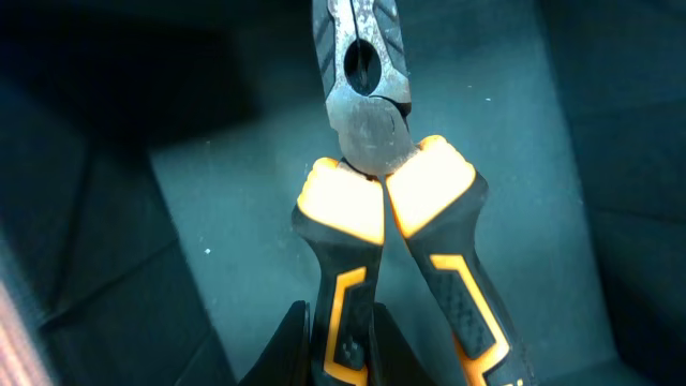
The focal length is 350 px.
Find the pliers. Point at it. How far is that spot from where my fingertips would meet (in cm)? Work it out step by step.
Where the fingertips would meet: pixel (339, 319), depth ≈ 9.5 cm
Pliers: pixel (436, 187), depth ≈ 6.9 cm
Ahead = object depth - fingertip depth = 6.9 - 9.5 = -2.6 cm
Right of the fingertips ≈ 2.0 cm
Down from the fingertips ≈ -3.6 cm
Distance = √(ahead² + right² + down²) = √((-2.6)² + 2.0² + (-3.6)²) = 4.9 cm
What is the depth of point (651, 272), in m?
0.129
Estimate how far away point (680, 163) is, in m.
0.106
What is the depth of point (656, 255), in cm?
12.4
